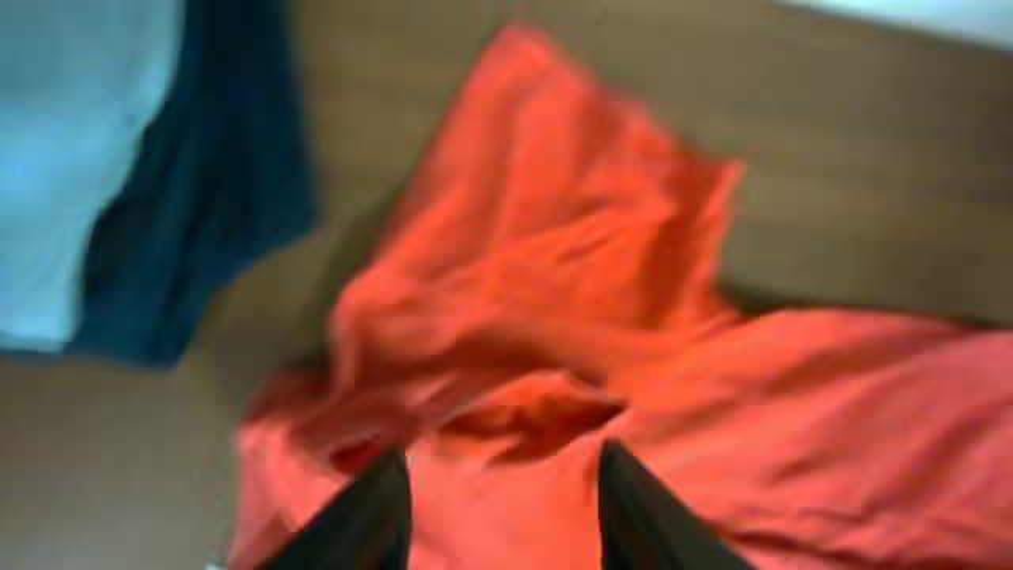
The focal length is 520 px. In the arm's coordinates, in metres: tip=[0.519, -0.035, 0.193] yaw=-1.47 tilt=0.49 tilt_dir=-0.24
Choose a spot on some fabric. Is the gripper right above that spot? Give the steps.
Fabric: pixel (540, 334)
Spot straight below the gripper: (445, 348)
Offset right in the image ≈ 0.055 m
Offset up in the image ≈ 0.007 m
Image right, in the arm's axes = (cos(yaw), sin(yaw)) = (cos(-1.47), sin(-1.47)) = (0.101, -0.995)
Image up, in the arm's axes = (-sin(yaw), cos(yaw)) = (0.995, 0.101)
Move = offset right * image right + offset up * image up = 0.055 * (0.101, -0.995) + 0.007 * (0.995, 0.101) = (0.013, -0.054) m
Goal = tip + move = (0.519, -0.035) + (0.013, -0.054) = (0.532, -0.089) m
Length of the move = sqrt(0.013^2 + (-0.054)^2) = 0.056 m
Lined up (within 0.02 m)? 0.056 >= 0.02, so no
